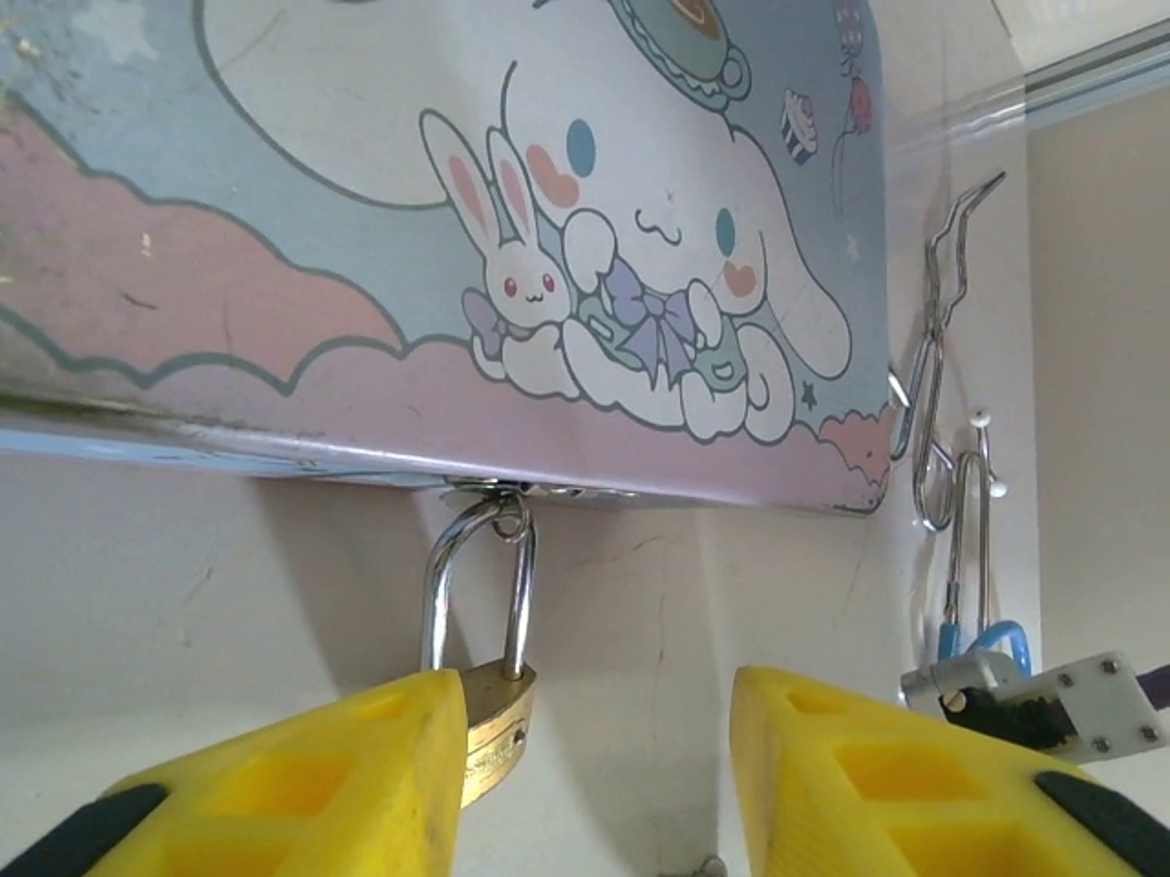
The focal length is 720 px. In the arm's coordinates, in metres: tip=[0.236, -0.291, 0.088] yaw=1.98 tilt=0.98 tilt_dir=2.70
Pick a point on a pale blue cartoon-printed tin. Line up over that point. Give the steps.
Pale blue cartoon-printed tin: at (457, 220)
Going straight down, the gripper lands at: (323, 648)
Error right in the picture: about -0.024 m (measured parallel to the ground, though from here the point appears right of the landing spot)
Error up in the picture: about 0.058 m
Picture right, in the arm's axes = (cos(yaw), sin(yaw)) = (cos(1.98), sin(1.98)) = (-0.398, 0.917)
Picture up, in the arm's axes = (-sin(yaw), cos(yaw)) = (-0.917, -0.398)
Move = error right * picture right + error up * picture up = -0.024 * (-0.398, 0.917) + 0.058 * (-0.917, -0.398) = (-0.044, -0.045) m
Target = tip + move = (0.236, -0.291) + (-0.044, -0.045) = (0.192, -0.336) m
Distance to move = sqrt((-0.044)^2 + (-0.045)^2) = 0.063 m
Lined up already (within 0.02 m)? 0.063 >= 0.02, so no
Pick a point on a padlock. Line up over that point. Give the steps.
Padlock: at (485, 709)
Going straight down, the gripper lands at: (323, 648)
Error right in the picture: about 0.024 m
Error up in the picture: about -0.013 m
Picture right, in the arm's axes = (cos(yaw), sin(yaw)) = (cos(1.98), sin(1.98)) = (-0.398, 0.917)
Picture up, in the arm's axes = (-sin(yaw), cos(yaw)) = (-0.917, -0.398)
Move = error right * picture right + error up * picture up = 0.024 * (-0.398, 0.917) + (-0.013) * (-0.917, -0.398) = (0.002, 0.027) m
Target = tip + move = (0.236, -0.291) + (0.002, 0.027) = (0.238, -0.264) m
Distance to move = sqrt(0.002^2 + 0.027^2) = 0.027 m
Lined up already (within 0.02 m)? 0.027 >= 0.02, so no
